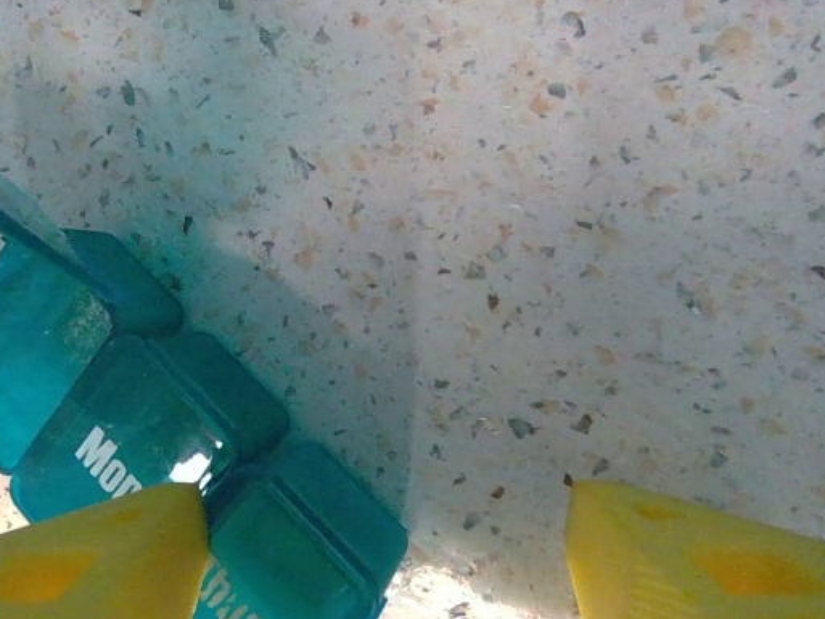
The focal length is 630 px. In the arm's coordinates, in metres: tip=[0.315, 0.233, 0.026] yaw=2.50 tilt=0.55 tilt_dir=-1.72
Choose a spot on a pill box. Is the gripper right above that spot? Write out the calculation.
Pill box: at (164, 449)
Going straight down, the gripper lands at: (411, 481)
Gap right in the image ≈ -0.034 m
Gap up in the image ≈ 0.009 m
Image right, in the arm's axes = (cos(yaw), sin(yaw)) = (cos(2.50), sin(2.50)) = (-0.801, 0.598)
Image up, in the arm's axes = (-sin(yaw), cos(yaw)) = (-0.598, -0.801)
Move = gap right × image right + gap up × image up = -0.034 × (-0.801, 0.598) + 0.009 × (-0.598, -0.801) = (0.022, -0.028) m
Goal = tip + move = (0.315, 0.233) + (0.022, -0.028) = (0.337, 0.205) m
Distance to move = √(0.022² + (-0.028)²) = 0.036 m
Lined up (within 0.02 m)? 0.036 ≥ 0.02, so no
